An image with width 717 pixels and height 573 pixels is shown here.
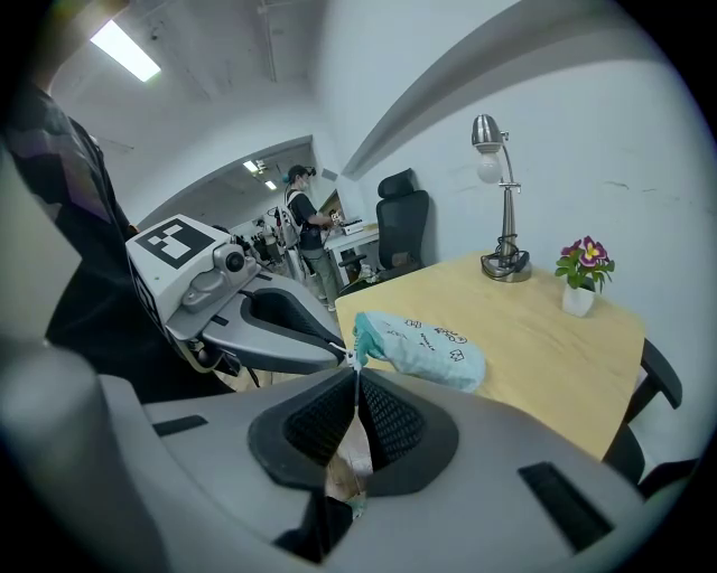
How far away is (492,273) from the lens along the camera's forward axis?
40.4 centimetres

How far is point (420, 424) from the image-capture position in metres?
0.049

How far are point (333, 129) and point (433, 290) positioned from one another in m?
2.245

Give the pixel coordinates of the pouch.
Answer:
(422, 350)

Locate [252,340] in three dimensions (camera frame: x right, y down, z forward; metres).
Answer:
(-0.074, 0.040, 0.105)

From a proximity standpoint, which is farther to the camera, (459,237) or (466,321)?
(459,237)

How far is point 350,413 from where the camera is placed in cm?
9.6

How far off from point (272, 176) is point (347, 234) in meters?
3.676

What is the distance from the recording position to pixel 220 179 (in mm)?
2984

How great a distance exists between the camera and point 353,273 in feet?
4.826

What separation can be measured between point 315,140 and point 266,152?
0.682 metres

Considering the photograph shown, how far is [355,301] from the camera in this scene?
496 mm

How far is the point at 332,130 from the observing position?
1.629 m

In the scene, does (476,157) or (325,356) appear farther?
(476,157)

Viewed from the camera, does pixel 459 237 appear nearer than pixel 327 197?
Yes

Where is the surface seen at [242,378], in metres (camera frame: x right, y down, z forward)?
(-1.059, 0.874, 1.261)

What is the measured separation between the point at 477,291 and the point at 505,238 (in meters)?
0.178

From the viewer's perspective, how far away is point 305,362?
0.106 metres
